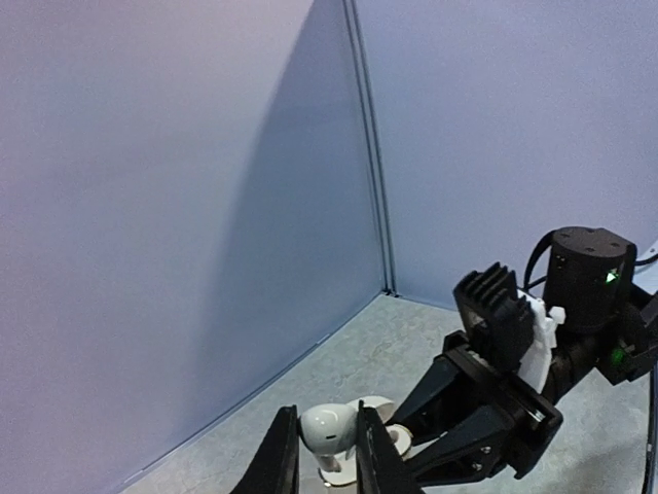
Q1. Of point x=607, y=367 and point x=43, y=163, which sits deeper in the scene?
A1. point x=43, y=163

Q2. depth from camera for point x=492, y=395
A2. 17.2 centimetres

Q3. Which of point x=264, y=215 and point x=409, y=317 is at the front, depth-wise?
A3. point x=264, y=215

Q4. What's the camera depth reading for point x=328, y=19?
A4. 70.7 centimetres

Q5. Please report the distance between the lens and point x=396, y=117.
A5. 80.5 centimetres

Q6. Estimate how far point x=409, y=317 lies from point x=396, y=117 in the physical scene.
A6. 48.7 centimetres

